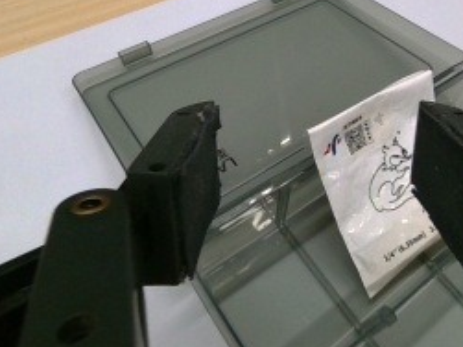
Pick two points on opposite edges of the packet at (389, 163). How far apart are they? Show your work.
Actual span ≈ 7.7 cm
Edge pixels: (366, 98), (421, 251)
Span in pixels = √((421 - 366)² + (251 - 98)²) = 163 px
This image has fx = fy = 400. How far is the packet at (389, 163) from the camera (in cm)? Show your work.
Depth = focal length · actual span / span in pixels = 400 · 7.7 / 163 = 18.9 cm
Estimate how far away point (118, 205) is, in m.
0.072
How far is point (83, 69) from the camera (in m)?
0.250
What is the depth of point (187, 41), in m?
0.263
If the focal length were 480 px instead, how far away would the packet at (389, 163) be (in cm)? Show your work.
Depth = focal length · actual span / span in pixels = 480 · 7.7 / 163 = 22.7 cm
